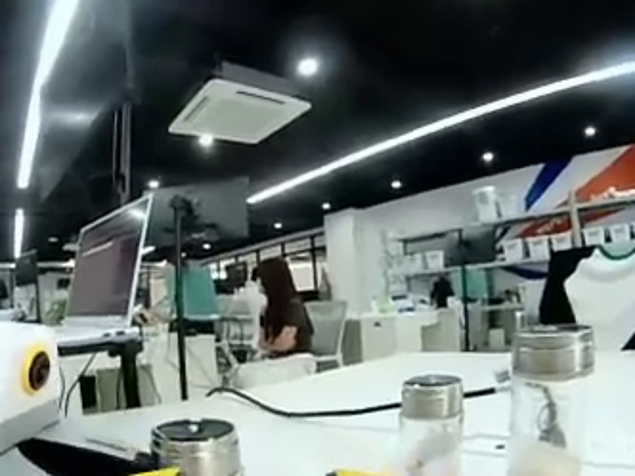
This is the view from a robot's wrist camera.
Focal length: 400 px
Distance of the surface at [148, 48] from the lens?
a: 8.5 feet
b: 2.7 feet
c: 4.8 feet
a

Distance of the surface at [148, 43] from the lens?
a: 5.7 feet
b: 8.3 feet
b

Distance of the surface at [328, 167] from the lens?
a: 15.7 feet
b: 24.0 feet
a

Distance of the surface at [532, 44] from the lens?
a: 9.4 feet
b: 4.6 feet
a

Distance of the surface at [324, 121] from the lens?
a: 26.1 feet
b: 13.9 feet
b

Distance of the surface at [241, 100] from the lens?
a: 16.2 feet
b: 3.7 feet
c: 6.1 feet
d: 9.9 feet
d

